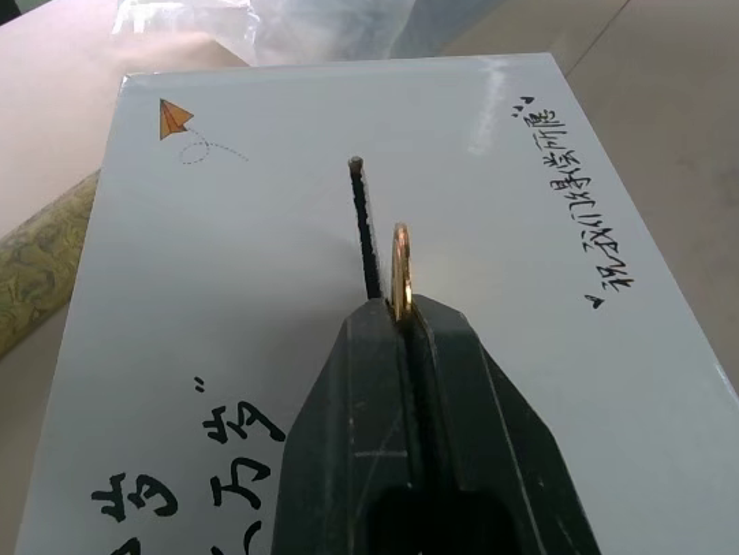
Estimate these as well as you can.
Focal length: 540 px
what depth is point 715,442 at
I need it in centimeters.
About 9.6 centimeters
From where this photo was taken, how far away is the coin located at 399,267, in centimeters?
About 10.7 centimeters
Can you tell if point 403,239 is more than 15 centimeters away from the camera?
No
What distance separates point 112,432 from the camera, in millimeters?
About 90 millimeters
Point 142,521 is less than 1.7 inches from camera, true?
No
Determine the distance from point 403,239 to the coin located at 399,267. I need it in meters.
About 0.006 meters
